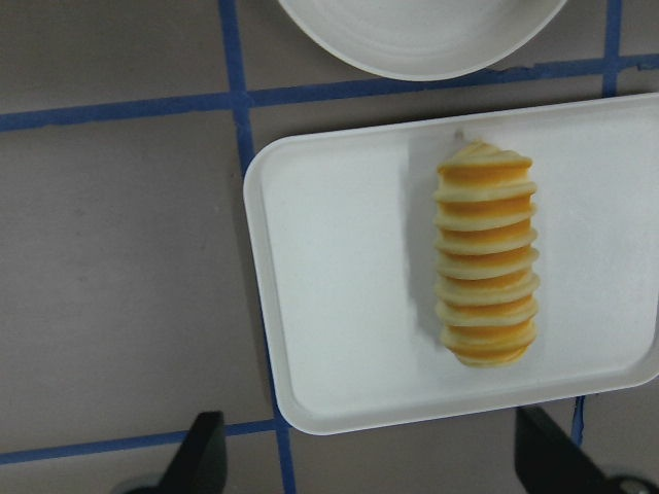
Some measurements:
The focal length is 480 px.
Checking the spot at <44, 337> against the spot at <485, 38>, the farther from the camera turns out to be the spot at <44, 337>.
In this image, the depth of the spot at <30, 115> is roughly 287 millimeters.
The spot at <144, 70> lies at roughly 285 millimeters from the camera.
